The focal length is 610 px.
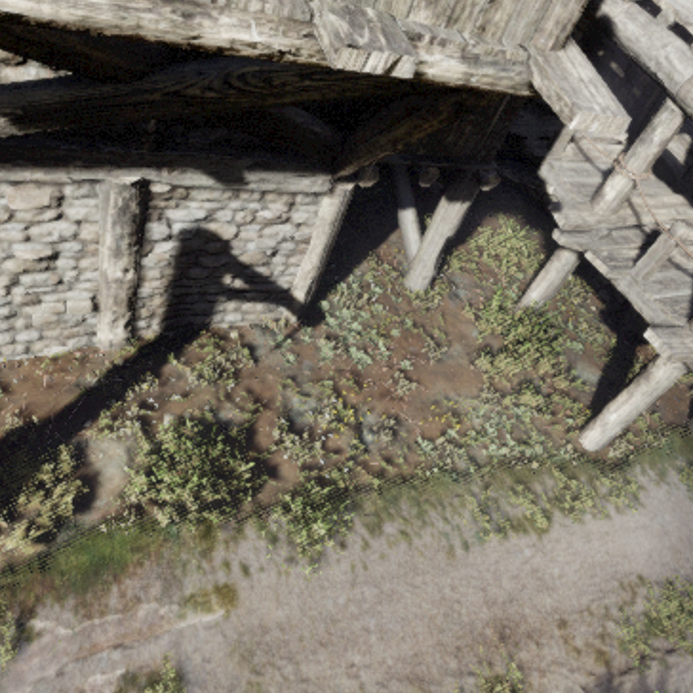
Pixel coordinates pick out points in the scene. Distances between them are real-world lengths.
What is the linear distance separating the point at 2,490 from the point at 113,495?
107cm

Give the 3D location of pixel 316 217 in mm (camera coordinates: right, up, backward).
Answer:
(-348, 1644, -7642)

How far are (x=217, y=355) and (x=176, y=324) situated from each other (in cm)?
69

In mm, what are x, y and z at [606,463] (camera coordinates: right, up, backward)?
(3967, -1752, -9085)

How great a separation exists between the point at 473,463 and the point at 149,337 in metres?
4.74

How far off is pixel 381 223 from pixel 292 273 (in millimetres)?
3290

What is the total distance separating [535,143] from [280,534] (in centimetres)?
711

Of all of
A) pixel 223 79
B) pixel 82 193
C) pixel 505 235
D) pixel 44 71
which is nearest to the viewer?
pixel 223 79

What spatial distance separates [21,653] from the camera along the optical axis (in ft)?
20.0

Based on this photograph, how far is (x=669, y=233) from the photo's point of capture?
304 inches

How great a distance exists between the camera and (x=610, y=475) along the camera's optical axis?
8.91m

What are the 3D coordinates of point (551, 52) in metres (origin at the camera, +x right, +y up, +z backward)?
(1.38, 1.98, -3.84)

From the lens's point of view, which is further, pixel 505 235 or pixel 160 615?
pixel 505 235

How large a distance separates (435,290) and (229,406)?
416cm

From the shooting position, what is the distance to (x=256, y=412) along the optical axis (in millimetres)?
8260

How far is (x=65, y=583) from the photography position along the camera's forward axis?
6561 mm

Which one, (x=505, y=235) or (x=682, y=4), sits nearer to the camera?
(x=682, y=4)

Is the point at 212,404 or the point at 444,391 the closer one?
the point at 212,404

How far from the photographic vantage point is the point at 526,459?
8840 millimetres

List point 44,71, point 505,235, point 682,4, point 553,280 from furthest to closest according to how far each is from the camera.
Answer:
point 505,235 > point 553,280 > point 682,4 > point 44,71

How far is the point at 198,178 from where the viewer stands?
21.3 feet

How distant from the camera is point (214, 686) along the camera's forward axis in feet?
20.6

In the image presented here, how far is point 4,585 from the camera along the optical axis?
658 centimetres
